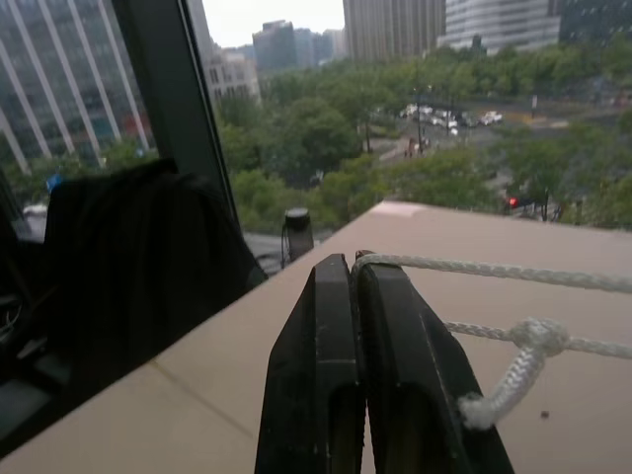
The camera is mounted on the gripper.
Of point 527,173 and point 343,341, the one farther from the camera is point 527,173.
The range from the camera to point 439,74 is 92 centimetres.
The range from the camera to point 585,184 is 85 centimetres.
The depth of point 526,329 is 7 centimetres.
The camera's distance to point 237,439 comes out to 28 centimetres.
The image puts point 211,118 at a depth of 124 centimetres.
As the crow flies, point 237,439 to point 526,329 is 27 centimetres.
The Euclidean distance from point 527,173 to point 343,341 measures 99 centimetres.
